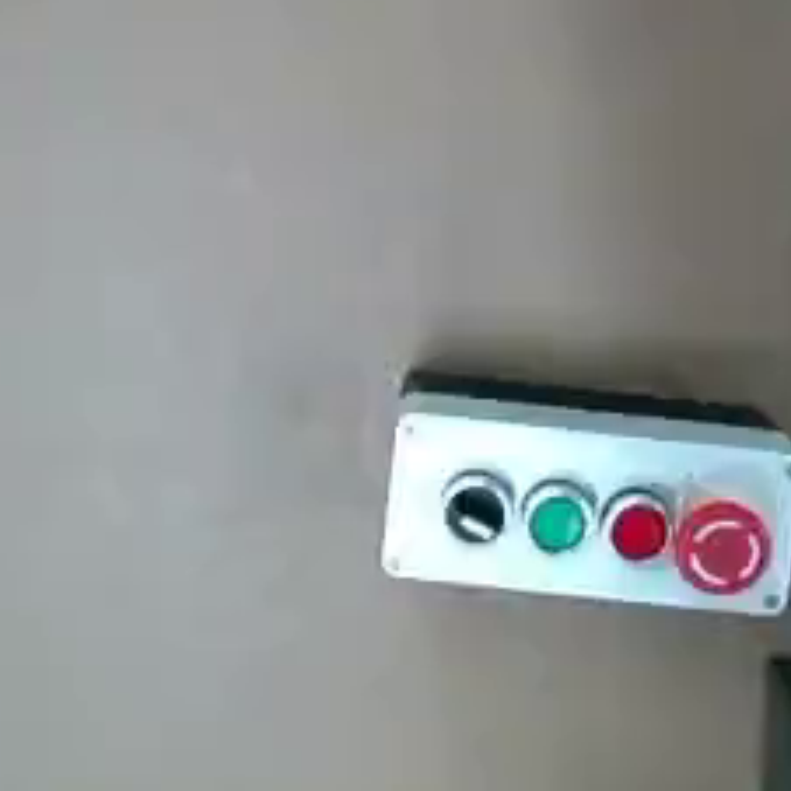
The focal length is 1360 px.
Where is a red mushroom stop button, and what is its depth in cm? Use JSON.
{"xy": [726, 547], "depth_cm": 54.1}
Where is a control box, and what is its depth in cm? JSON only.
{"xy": [530, 488], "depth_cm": 55.5}
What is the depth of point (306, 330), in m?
0.614
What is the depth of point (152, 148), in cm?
60.0
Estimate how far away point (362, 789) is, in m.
0.650
